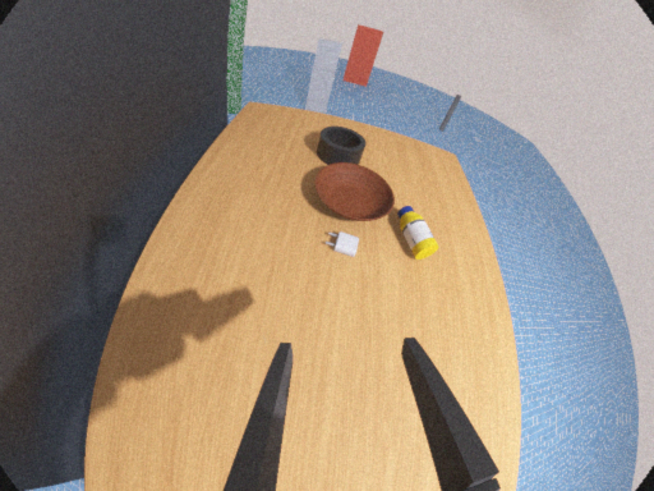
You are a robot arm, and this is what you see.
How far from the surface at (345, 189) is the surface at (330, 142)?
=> 0.106 m.
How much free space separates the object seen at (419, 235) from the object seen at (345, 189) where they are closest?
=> 0.015 m.
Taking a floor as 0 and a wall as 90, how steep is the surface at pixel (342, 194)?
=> 0 degrees.
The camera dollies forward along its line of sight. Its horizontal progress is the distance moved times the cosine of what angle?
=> 54 degrees.
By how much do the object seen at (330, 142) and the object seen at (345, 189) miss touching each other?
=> 0.022 m.
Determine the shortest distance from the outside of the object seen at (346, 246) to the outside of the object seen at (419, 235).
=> 0.085 m.
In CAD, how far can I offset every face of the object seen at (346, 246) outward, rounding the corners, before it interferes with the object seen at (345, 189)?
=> 0.024 m.
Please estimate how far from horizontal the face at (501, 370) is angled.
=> 0 degrees.
